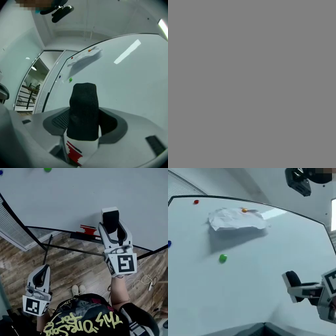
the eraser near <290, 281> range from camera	318 millimetres
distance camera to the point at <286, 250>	523 millimetres
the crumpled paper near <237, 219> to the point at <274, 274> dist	333 millimetres
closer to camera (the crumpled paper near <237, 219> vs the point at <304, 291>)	The point at <304, 291>
